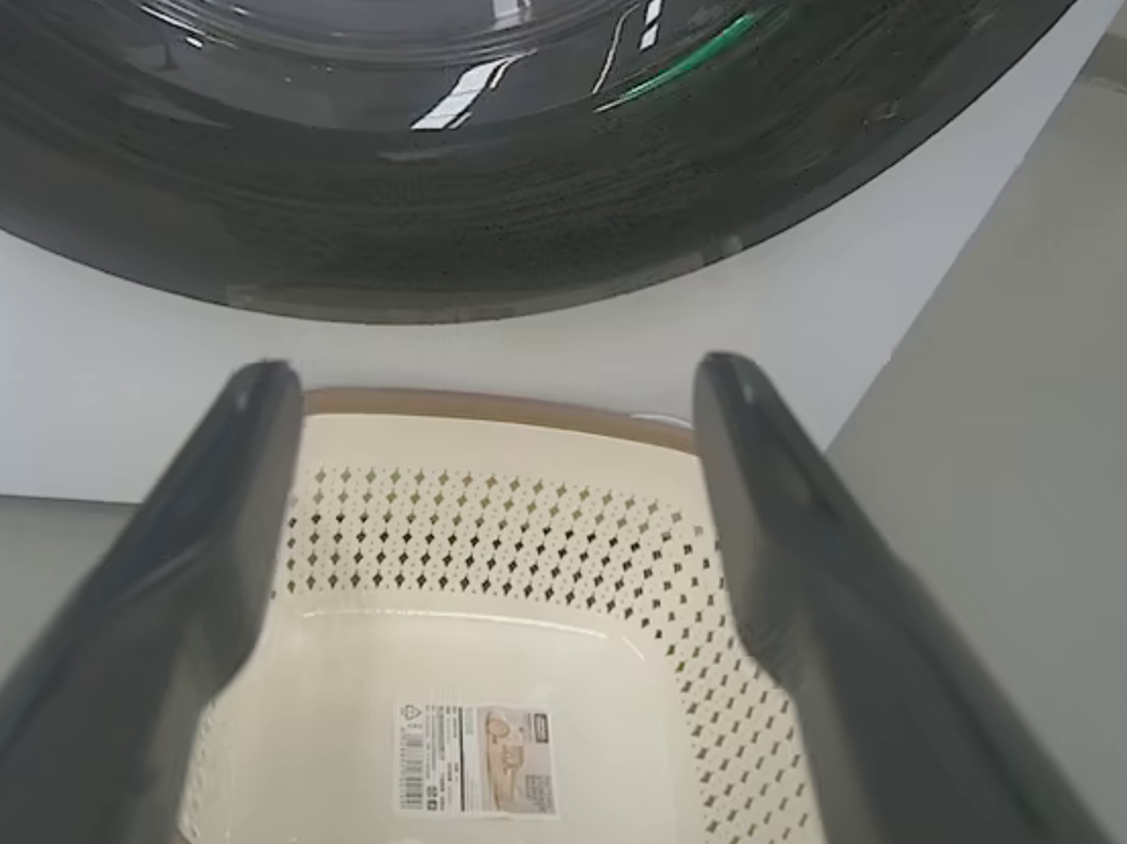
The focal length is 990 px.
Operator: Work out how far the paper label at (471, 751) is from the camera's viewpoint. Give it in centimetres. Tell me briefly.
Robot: The distance from the camera to the paper label at (471, 751) is 52.3 cm.
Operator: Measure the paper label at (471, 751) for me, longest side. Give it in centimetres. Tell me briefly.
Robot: The true length of the paper label at (471, 751), not its pixel size, is 8.2 cm.
